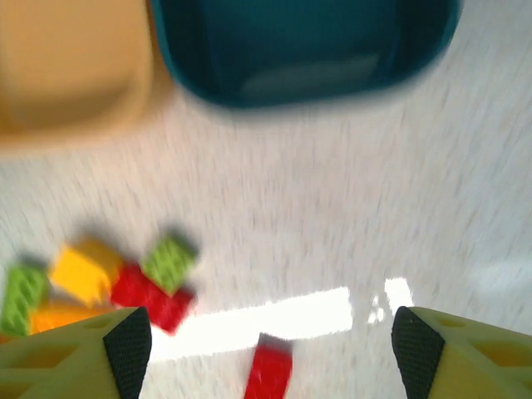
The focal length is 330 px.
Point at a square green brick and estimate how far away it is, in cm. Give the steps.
Pixel: (169, 263)
Edge pixels: (154, 282), (185, 245)
Apparent span = √((185 - 154)² + (282 - 245)²) = 48 px
Physical span ≈ 3.7 cm
Depth = focal length × physical span / apparent span = 330 × 3.7 / 48 = 25.4 cm
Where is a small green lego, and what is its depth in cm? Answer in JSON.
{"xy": [27, 288], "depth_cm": 27.5}
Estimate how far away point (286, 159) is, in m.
0.250
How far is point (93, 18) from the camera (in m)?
0.247
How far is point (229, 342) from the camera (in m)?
0.272
